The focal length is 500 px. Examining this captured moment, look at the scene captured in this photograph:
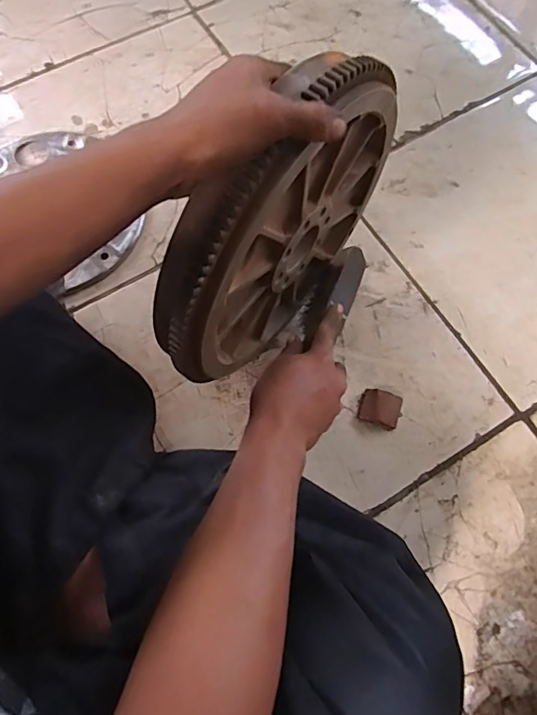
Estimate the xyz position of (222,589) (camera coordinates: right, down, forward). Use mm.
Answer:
(-29, 146, 314)

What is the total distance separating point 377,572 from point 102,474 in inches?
10.00

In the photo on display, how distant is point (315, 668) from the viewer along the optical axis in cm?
31.4

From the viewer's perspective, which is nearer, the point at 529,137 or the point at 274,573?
the point at 274,573

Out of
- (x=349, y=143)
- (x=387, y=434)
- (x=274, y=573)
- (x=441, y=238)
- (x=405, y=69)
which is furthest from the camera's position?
(x=405, y=69)

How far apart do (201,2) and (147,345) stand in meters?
0.632

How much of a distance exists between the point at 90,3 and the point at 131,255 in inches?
19.58

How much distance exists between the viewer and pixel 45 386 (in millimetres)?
449

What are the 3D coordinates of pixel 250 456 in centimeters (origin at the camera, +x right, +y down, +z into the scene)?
(-1.4, 7.8, 39.4)

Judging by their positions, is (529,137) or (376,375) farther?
(529,137)

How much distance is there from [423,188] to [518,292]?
0.636 feet

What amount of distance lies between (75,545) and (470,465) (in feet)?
1.395

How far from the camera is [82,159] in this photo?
29.9 centimetres

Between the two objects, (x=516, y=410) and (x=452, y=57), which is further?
(x=452, y=57)

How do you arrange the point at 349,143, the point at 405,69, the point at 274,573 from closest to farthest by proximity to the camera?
1. the point at 274,573
2. the point at 349,143
3. the point at 405,69

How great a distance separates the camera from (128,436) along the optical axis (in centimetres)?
48.4

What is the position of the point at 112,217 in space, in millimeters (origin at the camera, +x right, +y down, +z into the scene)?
(-98, -89, 315)

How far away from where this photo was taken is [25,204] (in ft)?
0.956

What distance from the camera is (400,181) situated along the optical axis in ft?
2.296

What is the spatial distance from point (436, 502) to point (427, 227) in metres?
0.360

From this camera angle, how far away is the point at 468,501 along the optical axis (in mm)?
562

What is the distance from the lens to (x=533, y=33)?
80.1cm

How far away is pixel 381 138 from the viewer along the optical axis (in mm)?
470
